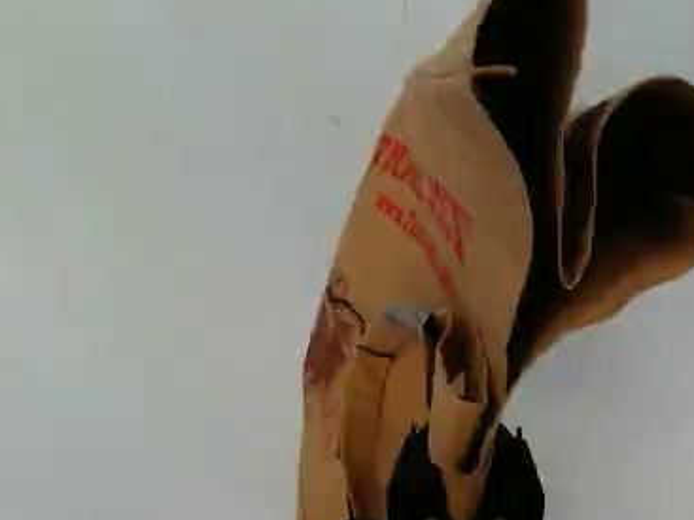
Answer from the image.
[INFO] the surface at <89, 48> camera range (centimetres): 58.7
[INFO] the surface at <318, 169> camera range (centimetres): 53.9
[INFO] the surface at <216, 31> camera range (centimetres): 54.9
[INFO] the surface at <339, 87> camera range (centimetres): 52.3
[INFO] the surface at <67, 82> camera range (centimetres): 59.8
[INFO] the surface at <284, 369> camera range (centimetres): 58.2
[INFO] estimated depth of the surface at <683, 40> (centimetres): 42.7
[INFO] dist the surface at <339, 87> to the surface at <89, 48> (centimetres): 26.3
